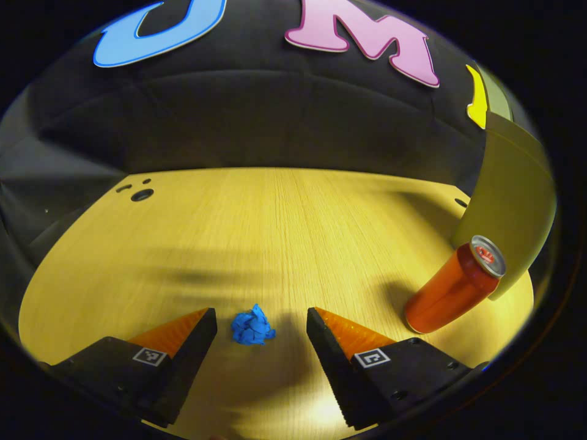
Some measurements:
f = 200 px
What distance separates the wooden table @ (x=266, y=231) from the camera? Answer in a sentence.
The wooden table @ (x=266, y=231) sits 10.8 inches from the camera.

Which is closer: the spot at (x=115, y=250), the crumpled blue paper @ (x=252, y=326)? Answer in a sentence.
Of the spot at (x=115, y=250) and the crumpled blue paper @ (x=252, y=326), the camera is closer to the crumpled blue paper @ (x=252, y=326).

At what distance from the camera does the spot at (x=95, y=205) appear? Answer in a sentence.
The range from the camera to the spot at (x=95, y=205) is 11.0 inches.

